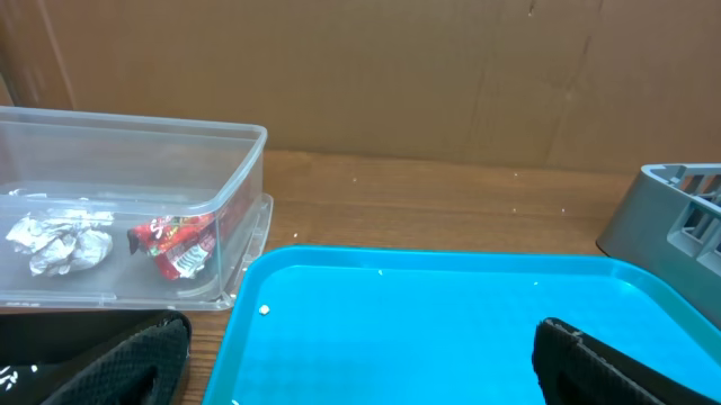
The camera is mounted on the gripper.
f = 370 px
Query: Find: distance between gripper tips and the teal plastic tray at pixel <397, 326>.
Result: roughly 22.2 centimeters
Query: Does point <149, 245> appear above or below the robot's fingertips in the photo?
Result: above
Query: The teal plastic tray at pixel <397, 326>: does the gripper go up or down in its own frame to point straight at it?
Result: down
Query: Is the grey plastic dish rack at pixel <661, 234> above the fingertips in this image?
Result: yes
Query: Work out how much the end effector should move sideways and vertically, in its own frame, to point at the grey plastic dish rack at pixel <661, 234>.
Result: right 30.4 centimeters / down 11.7 centimeters
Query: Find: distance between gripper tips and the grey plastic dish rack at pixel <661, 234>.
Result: roughly 40.8 centimeters
